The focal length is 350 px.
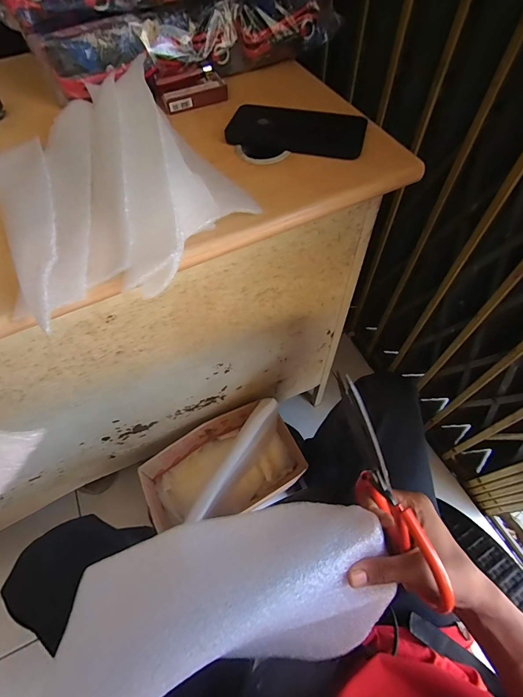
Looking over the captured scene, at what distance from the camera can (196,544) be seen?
32.1 centimetres

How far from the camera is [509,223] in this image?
548mm

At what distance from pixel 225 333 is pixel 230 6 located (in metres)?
0.434

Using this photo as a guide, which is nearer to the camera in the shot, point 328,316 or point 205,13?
point 205,13

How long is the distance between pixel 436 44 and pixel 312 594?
31.50 inches

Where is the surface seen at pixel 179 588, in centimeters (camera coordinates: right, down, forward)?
(-6.9, 20.1, 29.3)

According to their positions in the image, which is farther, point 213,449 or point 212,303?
point 213,449

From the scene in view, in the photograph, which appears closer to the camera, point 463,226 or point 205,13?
point 205,13

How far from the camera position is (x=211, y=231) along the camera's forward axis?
0.358 metres

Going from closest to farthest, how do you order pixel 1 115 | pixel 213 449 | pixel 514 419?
pixel 1 115 < pixel 514 419 < pixel 213 449

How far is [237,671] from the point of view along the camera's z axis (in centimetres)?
40.8

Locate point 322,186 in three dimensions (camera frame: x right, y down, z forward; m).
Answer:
(0.070, -0.186, 0.402)

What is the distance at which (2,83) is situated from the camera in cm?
49.1

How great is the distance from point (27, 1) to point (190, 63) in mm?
187

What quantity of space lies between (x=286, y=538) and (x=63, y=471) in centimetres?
57.1

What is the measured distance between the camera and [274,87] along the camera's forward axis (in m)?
0.501

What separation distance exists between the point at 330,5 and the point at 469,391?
32.48 inches

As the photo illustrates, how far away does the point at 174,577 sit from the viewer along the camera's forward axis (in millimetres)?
302

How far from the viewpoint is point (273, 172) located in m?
0.409

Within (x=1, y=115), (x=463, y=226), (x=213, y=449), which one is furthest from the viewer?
(x=213, y=449)

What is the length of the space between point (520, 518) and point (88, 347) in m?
1.093

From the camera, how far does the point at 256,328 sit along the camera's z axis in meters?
0.569

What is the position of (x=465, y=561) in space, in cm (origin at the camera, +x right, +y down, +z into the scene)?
(17.3, 18.0, 29.7)
